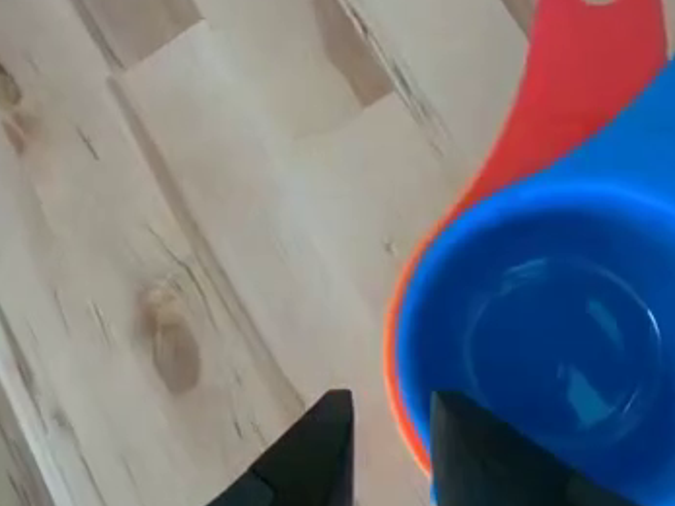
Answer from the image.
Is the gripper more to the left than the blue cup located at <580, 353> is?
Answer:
Yes.
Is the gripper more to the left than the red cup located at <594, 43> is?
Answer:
Yes.
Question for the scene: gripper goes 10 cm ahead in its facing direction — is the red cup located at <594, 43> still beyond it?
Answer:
No.
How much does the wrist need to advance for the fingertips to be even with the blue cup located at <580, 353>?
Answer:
3.9 cm.
